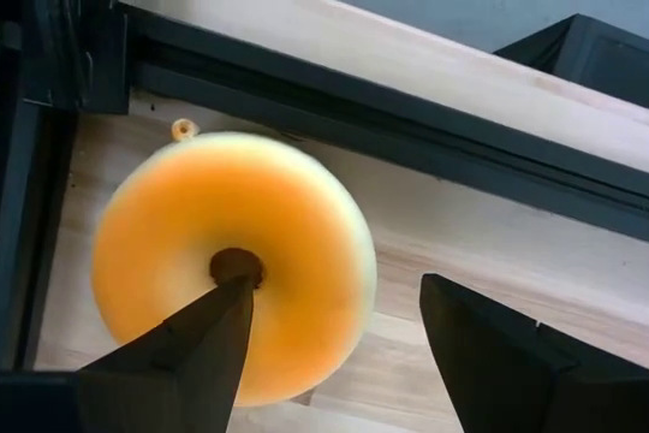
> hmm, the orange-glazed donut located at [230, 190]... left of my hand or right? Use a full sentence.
The orange-glazed donut located at [230, 190] is positioned to the gripper's left.
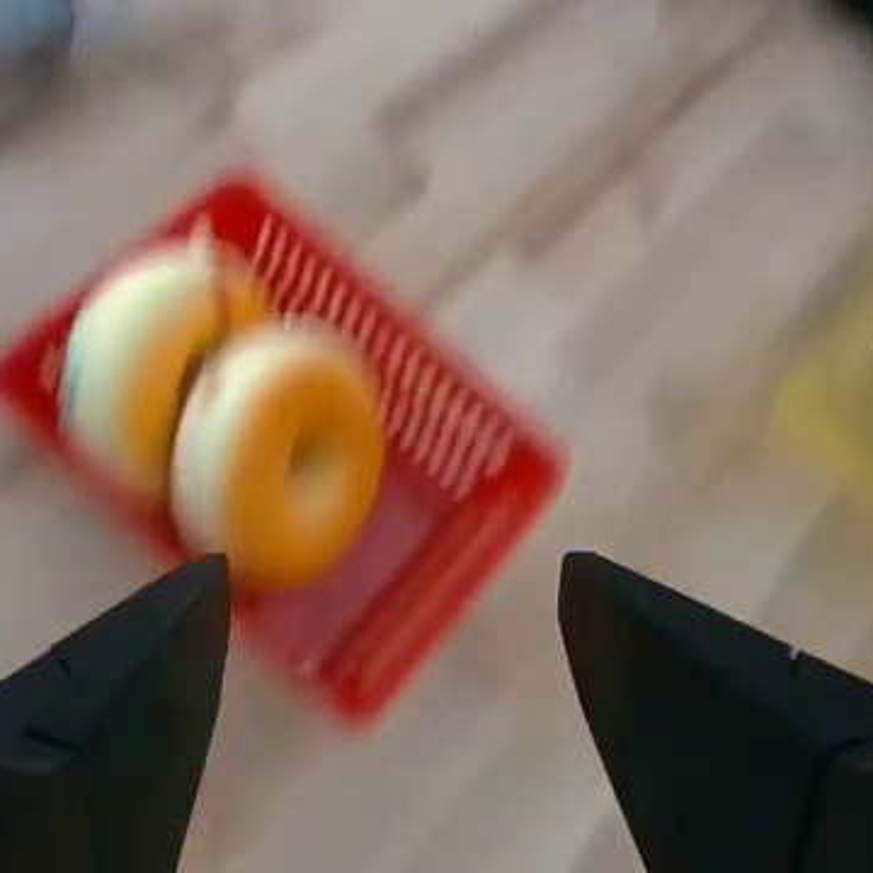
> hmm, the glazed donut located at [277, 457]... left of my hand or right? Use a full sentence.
The glazed donut located at [277, 457] is positioned to the gripper's left.
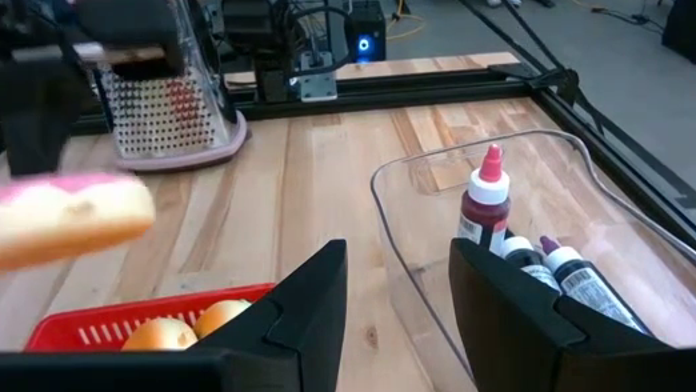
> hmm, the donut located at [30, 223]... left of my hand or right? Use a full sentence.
The donut located at [30, 223] is positioned to the gripper's left.
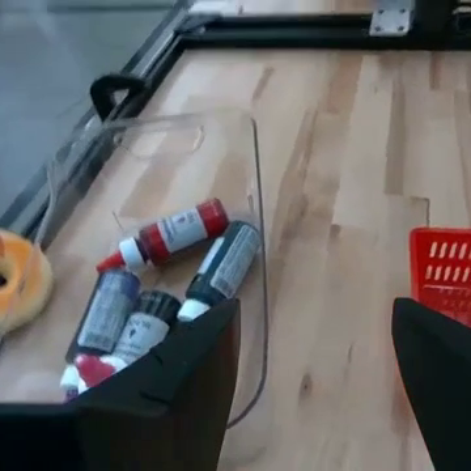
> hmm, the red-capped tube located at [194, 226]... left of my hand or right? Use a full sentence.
The red-capped tube located at [194, 226] is positioned to the gripper's left.
